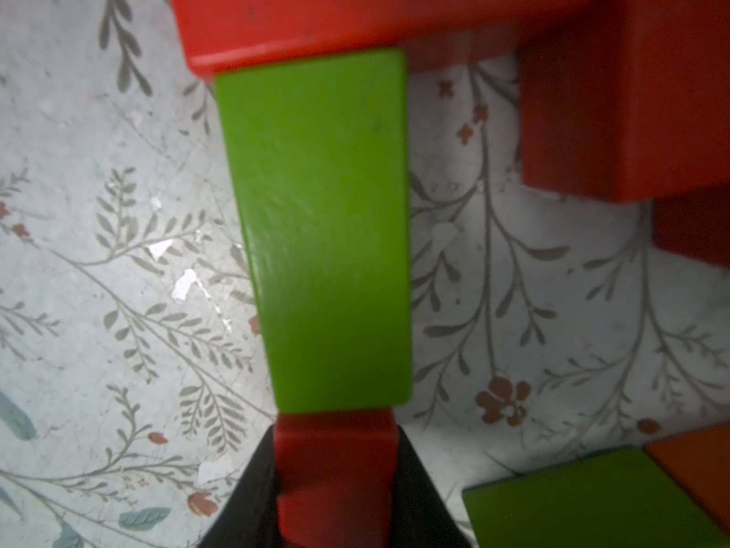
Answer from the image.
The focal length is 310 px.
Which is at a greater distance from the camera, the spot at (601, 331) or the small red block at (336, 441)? the spot at (601, 331)
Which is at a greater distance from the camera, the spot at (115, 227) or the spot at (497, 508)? the spot at (497, 508)
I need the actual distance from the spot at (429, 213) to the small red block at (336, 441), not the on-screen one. around 5.7 cm
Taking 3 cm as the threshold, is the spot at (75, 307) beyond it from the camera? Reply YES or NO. YES
